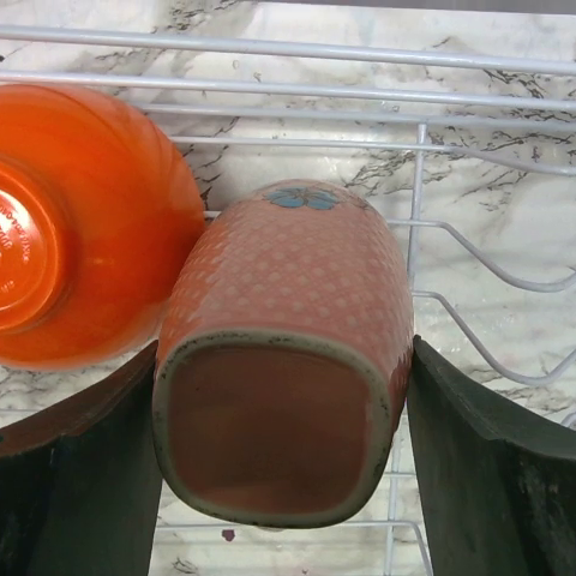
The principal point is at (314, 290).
Determine where the mug lies with respect to the gripper's fingertips, reporting x, y, z in inches with camera axes x right, y down, z forward. Answer: [0.0, -0.3, -1.9]
